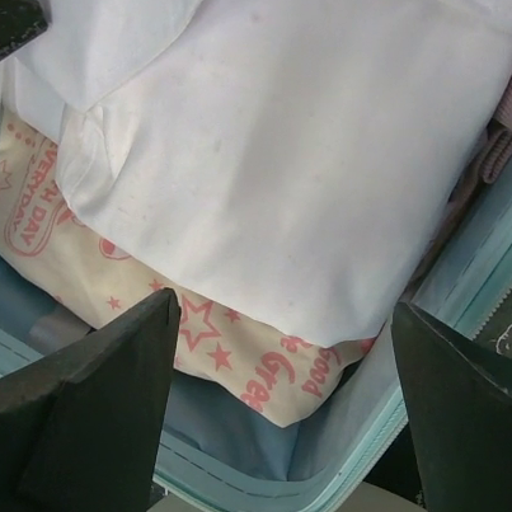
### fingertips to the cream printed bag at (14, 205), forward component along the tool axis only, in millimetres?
115

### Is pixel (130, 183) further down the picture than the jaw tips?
no

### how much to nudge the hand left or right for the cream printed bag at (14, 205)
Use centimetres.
left by 15.0

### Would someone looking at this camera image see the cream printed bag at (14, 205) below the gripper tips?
no

